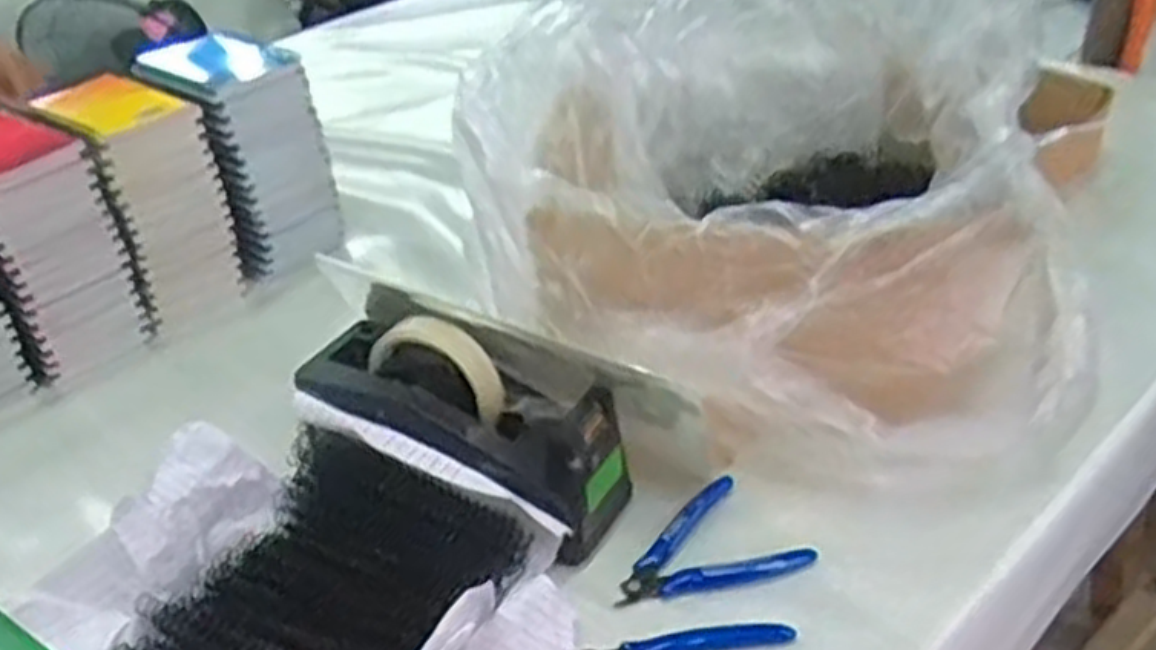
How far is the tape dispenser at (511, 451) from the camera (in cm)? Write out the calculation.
Opposite edges: (354, 324), (628, 506)
Physical size across the line of sight ≈ 21.5 cm
Size in the image = sqrt((628 - 354)^2 + (506 - 324)^2) = 329 px
Focal length ≈ 1080 px
Depth = focal length * physical size / size in the image = 1080 * 21.5 / 329 = 70.6 cm
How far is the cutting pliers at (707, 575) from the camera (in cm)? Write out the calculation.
Opposite edges: (620, 592), (817, 552)
Physical size across the line of sight ≈ 12.7 cm
Size in the image = sqrt((817 - 620)^2 + (592 - 552)^2) = 201 px
Depth = focal length * physical size / size in the image = 1080 * 12.7 / 201 = 68.2 cm
